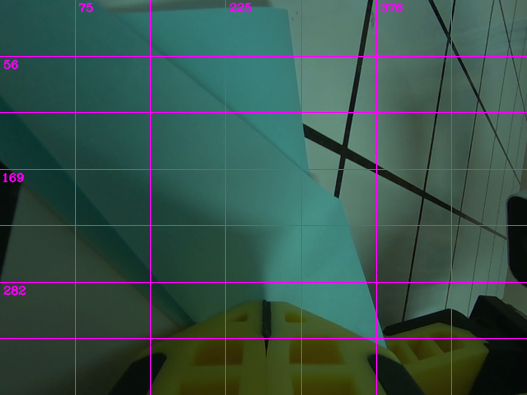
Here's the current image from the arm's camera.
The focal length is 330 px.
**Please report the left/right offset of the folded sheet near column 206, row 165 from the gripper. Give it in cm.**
left 1.4 centimeters

